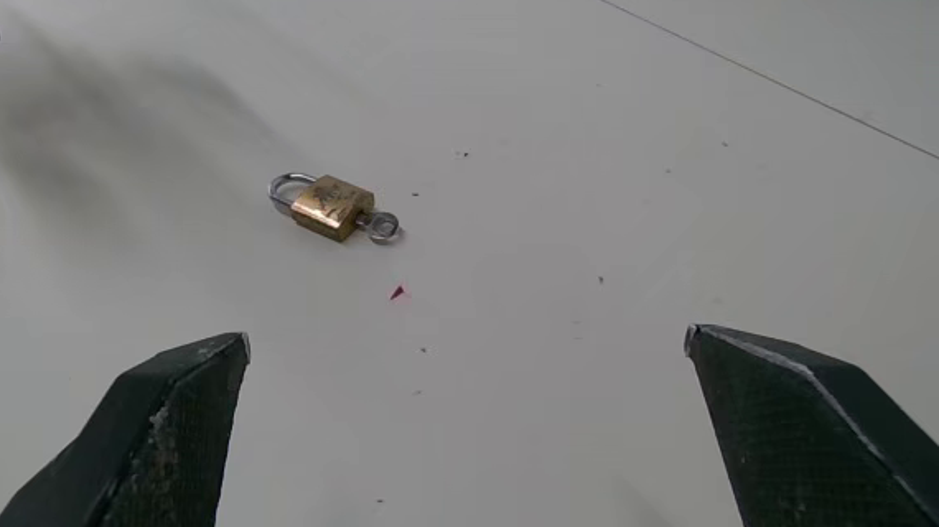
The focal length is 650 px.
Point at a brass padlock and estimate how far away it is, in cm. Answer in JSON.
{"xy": [330, 208], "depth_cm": 22.6}
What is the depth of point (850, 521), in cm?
6.5
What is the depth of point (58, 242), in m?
0.237
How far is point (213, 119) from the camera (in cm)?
28.8
